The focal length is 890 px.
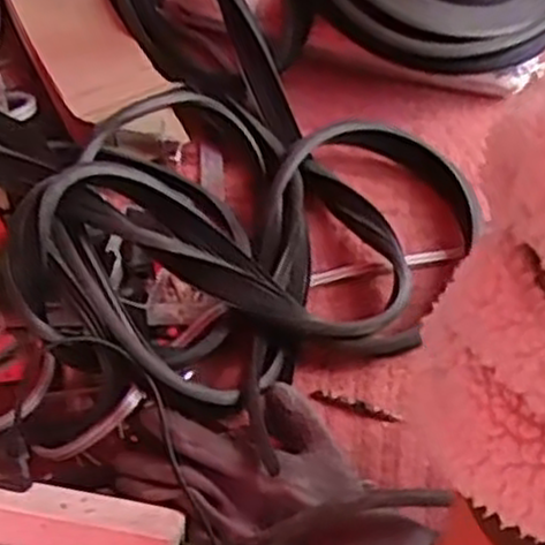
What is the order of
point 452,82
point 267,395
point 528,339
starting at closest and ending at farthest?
point 528,339 → point 267,395 → point 452,82

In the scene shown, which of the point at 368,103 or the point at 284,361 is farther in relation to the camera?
the point at 368,103

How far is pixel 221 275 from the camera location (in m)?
0.608

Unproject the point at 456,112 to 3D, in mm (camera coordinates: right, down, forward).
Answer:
(146, -125, 737)

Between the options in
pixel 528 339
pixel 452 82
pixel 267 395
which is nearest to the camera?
pixel 528 339

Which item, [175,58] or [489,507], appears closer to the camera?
[489,507]

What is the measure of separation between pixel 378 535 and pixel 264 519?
0.074 metres

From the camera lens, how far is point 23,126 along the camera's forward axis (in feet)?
2.286

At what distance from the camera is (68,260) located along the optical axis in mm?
581

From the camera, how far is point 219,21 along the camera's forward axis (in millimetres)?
767

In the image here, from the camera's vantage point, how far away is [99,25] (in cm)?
75.9

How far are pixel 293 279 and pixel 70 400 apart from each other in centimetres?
18.3

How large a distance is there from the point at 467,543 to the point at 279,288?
0.262 metres

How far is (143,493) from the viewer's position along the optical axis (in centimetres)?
55.6

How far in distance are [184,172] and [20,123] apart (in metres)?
0.131

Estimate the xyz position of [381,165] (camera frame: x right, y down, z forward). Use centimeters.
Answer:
(8.4, -8.1, 70.9)

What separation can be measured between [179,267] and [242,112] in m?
0.171

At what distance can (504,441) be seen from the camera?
1.071ft

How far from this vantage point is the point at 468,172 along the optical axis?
71.1cm

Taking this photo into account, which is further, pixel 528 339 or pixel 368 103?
pixel 368 103

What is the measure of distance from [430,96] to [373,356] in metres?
0.228

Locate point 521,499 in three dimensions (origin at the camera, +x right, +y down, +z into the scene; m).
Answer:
(0.093, 0.084, 0.326)

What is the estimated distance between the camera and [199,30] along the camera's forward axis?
77.4 cm
